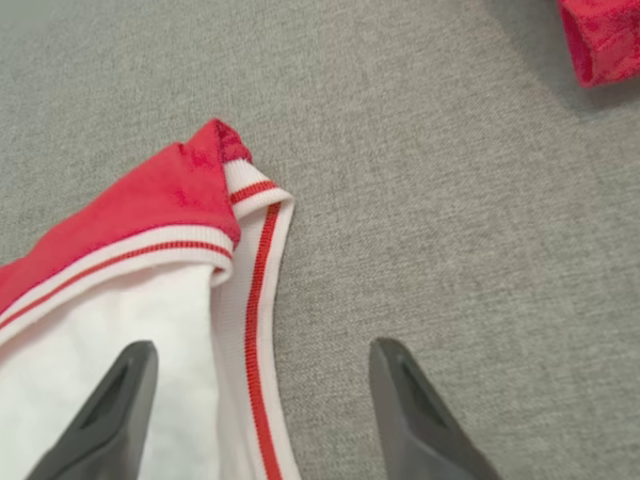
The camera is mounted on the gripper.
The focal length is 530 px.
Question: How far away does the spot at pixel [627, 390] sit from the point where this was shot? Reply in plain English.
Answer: In this image, the depth of the spot at pixel [627, 390] is roughly 10.8 cm.

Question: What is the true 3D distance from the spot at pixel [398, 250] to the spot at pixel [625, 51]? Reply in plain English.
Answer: Going straight from the spot at pixel [398, 250] to the spot at pixel [625, 51] covers 7.4 cm.

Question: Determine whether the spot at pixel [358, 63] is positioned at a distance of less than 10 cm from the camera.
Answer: no

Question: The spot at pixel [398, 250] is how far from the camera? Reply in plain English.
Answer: The estimated depth of the spot at pixel [398, 250] from the camera is 13.9 cm.

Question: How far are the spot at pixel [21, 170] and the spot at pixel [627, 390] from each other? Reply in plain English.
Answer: The straight-line distance between the spot at pixel [21, 170] and the spot at pixel [627, 390] is 21.6 cm.

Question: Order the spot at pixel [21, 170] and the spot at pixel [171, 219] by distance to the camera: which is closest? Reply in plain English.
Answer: Weighing the spot at pixel [21, 170] against the spot at pixel [171, 219] for camera distance, the nearer is the spot at pixel [171, 219].

